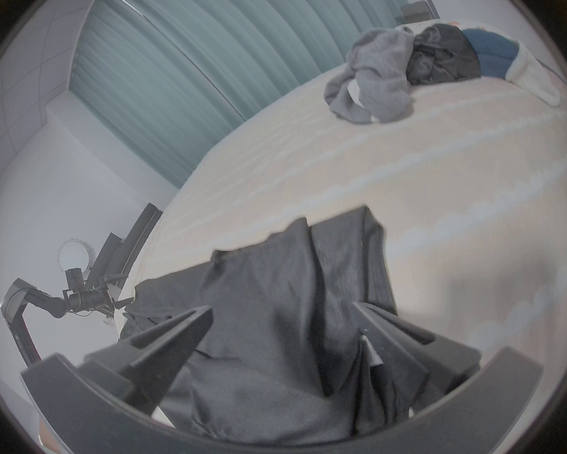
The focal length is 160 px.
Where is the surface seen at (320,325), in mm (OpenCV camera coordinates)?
(27, 69, 103)

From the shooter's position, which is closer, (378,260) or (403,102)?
(378,260)

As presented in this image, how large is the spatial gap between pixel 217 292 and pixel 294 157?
0.236 metres

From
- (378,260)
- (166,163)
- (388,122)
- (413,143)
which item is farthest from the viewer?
(166,163)

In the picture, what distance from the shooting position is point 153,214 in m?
1.856

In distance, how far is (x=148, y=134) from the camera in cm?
142.5

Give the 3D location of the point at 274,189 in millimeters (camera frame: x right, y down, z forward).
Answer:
(-13, -56, 241)

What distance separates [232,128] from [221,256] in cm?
159.9

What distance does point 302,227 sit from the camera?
0.501 ft

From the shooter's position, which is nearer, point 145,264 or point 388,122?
point 388,122

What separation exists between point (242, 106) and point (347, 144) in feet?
4.810

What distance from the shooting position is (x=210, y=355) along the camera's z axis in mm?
134

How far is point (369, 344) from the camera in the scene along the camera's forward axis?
79 millimetres

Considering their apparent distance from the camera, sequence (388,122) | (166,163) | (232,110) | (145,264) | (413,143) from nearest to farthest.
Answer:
(413,143), (388,122), (145,264), (232,110), (166,163)

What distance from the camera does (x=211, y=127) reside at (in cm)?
137.8

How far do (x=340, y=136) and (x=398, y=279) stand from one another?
21.7cm

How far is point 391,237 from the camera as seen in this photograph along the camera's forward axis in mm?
111

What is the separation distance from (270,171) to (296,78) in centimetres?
127.8

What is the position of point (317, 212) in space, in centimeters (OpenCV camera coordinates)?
(3.6, -1.5, 16.7)

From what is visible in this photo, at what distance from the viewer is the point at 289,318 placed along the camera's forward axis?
0.384 ft

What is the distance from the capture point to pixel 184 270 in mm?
265

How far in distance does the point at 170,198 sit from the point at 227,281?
8.354 feet

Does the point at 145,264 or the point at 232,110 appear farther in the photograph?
the point at 232,110
